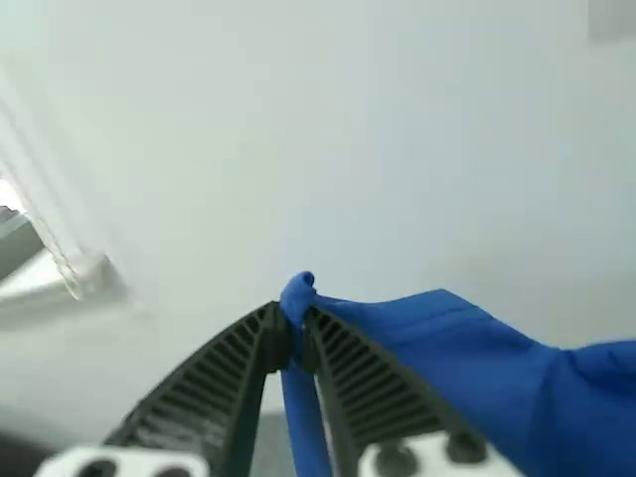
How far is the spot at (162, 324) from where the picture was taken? around 21.3 in
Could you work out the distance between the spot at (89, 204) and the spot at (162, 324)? around 6.4 in
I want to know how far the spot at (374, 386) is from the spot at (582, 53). around 16.1 in
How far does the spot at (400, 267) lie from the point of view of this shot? around 19.2 in
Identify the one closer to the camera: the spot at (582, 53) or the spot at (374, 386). the spot at (374, 386)
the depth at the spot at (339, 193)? around 17.8 in
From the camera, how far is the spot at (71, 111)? around 17.1 in
